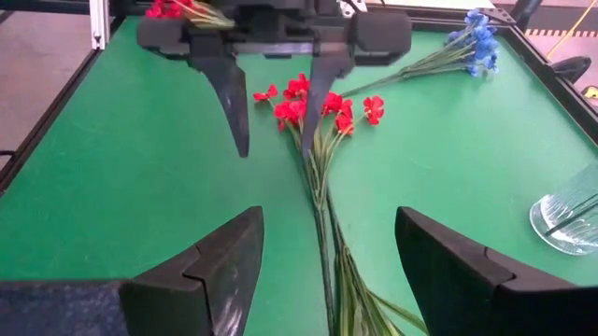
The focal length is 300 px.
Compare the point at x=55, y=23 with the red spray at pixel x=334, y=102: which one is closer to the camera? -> the red spray at pixel x=334, y=102
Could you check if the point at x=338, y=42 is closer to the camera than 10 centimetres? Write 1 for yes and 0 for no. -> 0
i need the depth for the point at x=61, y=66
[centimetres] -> 43.5 centimetres
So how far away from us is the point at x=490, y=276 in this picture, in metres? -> 0.060 metres
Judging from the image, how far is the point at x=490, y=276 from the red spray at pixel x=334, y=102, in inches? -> 13.6 inches
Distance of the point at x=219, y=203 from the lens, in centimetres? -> 31.3 centimetres
